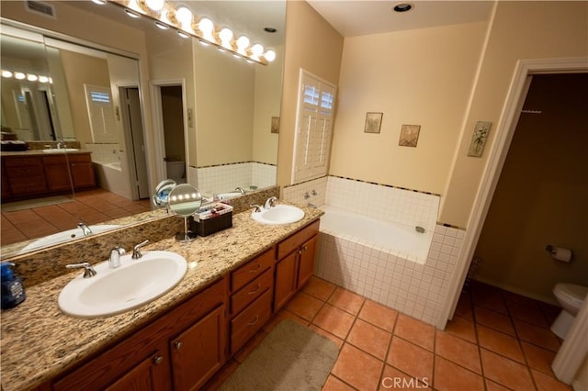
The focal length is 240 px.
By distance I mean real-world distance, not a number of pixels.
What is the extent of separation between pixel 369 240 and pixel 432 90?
5.45ft

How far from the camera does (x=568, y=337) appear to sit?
1586 millimetres

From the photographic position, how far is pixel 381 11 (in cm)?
205

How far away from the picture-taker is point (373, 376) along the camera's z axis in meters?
1.56

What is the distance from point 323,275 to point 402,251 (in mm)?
840

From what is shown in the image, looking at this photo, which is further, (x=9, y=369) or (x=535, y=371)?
(x=535, y=371)

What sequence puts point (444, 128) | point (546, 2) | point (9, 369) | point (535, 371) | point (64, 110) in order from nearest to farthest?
point (9, 369) < point (64, 110) < point (546, 2) < point (535, 371) < point (444, 128)

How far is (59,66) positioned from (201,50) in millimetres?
801

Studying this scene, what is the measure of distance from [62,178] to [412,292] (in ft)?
8.21

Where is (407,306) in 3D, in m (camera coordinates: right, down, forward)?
(1.02, 0.99, 2.12)

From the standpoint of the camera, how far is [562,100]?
2.08 m

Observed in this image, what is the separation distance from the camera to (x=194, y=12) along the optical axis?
4.75ft

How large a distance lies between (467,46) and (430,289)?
7.32 ft

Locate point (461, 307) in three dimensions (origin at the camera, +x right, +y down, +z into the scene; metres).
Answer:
(1.61, 1.07, 2.26)

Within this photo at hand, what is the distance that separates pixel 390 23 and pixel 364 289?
2585mm

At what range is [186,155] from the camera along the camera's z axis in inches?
63.4

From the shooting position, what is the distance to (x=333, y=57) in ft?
8.54

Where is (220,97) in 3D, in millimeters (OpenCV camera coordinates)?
(-543, -728, 1759)

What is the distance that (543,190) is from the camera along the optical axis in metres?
2.24

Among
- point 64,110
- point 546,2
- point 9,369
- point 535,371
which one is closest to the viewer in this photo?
point 9,369

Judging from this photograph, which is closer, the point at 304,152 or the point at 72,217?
the point at 72,217

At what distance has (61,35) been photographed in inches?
39.9

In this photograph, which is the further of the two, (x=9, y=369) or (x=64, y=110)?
(x=64, y=110)
